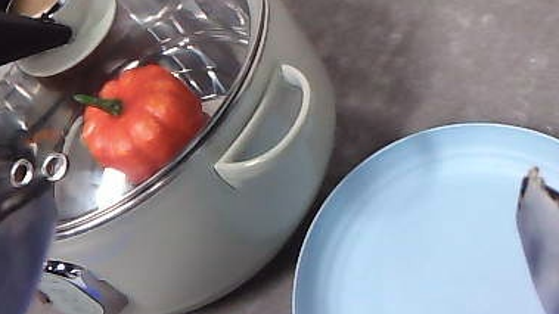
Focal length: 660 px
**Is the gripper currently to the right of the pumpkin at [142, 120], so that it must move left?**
Yes

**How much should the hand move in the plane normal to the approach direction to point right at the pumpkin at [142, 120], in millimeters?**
92 left, 112 down

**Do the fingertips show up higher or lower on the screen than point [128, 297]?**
Higher

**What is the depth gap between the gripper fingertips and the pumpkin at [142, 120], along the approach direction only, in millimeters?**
265

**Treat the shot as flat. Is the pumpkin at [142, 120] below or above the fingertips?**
Above

